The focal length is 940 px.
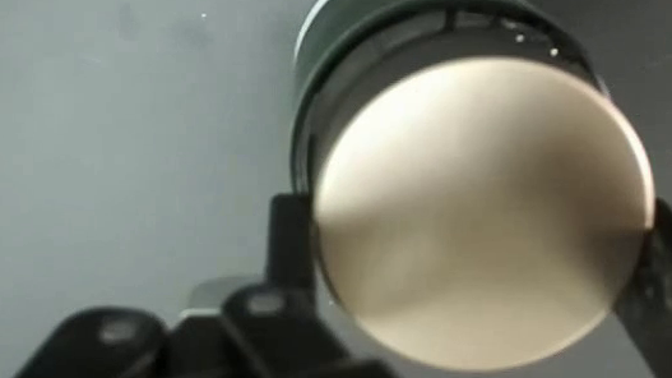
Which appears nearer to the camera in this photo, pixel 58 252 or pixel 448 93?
pixel 448 93

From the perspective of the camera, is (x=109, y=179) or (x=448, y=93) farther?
(x=109, y=179)

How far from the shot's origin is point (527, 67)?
0.475 feet

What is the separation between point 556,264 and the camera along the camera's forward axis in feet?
0.509

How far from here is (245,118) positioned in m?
0.332

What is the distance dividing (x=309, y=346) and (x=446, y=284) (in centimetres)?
4.7

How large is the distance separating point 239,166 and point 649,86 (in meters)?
0.147

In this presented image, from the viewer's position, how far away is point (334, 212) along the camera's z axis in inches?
5.98

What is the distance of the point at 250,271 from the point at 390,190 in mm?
207

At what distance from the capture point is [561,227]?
0.153 meters

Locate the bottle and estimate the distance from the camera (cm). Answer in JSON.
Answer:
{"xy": [483, 215], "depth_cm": 15.2}

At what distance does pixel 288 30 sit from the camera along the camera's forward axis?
0.322 m

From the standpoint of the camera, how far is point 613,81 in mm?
326

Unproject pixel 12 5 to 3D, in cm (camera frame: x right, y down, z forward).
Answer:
(-11.3, -6.4, 32.1)

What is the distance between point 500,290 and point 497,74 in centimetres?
3.6

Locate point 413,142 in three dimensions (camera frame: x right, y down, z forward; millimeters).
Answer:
(12, -7, 148)

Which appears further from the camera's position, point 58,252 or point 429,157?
point 58,252

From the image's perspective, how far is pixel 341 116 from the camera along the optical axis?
0.508 feet
